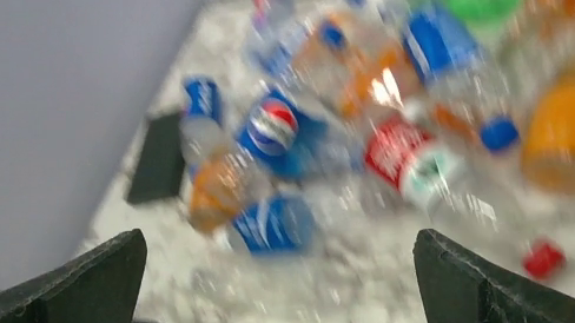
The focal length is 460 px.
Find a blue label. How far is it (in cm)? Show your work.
Position in the image: (440, 46)
Endpoints: (410, 56), (465, 25)
Span in pixels = sqrt((465 - 410)^2 + (56 - 25)^2) = 63 px
Actual span ≈ 6.0 cm
Distance from the camera = focal length * actual span / span in pixels = 460 * 6.0 / 63 = 43.8 cm
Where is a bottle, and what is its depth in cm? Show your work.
Position in the image: (405, 156)
Endpoints: (374, 132), (553, 272)
Span in pixels = sqrt((553 - 374)^2 + (272 - 132)^2) = 227 px
Actual span ≈ 19.4 cm
Distance from the camera = focal length * actual span / span in pixels = 460 * 19.4 / 227 = 39.3 cm
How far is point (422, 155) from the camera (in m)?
0.419
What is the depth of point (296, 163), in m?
0.540
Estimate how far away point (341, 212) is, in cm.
52.5
